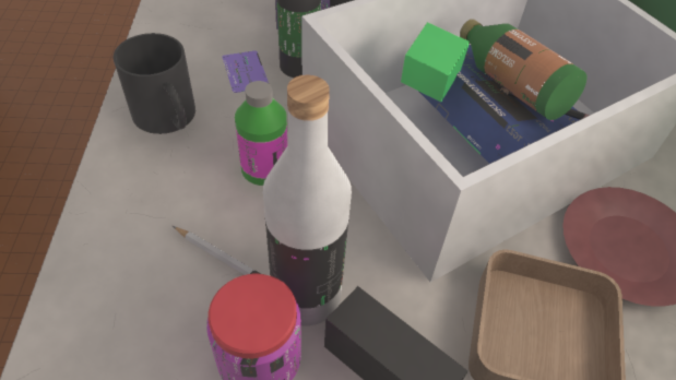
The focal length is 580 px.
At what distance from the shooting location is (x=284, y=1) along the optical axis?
2.551ft

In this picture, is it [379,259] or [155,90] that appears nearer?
[379,259]

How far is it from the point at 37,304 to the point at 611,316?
2.012 feet

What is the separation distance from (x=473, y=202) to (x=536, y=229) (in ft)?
0.635

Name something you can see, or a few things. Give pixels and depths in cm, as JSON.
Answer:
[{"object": "bottle", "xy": [308, 205], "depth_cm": 47.3}, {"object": "card", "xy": [244, 69], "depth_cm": 87.9}, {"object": "jar", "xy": [255, 334], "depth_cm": 50.5}, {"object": "block", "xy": [393, 357], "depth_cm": 54.0}]

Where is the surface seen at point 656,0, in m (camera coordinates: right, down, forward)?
(0.577, -0.343, 1.024)

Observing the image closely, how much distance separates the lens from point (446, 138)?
2.647 feet

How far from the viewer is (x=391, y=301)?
64.9 centimetres

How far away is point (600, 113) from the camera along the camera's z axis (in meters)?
0.608

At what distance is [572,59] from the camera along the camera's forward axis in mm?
851

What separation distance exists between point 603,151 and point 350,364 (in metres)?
0.382

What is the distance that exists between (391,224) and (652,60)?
40.5cm

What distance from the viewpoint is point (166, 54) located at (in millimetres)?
787

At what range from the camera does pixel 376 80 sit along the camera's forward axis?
2.710ft

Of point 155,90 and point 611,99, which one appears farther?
point 611,99

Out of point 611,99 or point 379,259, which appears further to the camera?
point 611,99

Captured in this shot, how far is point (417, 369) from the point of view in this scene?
53.4cm

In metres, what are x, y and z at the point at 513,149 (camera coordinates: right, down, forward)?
(0.207, -0.048, 0.678)
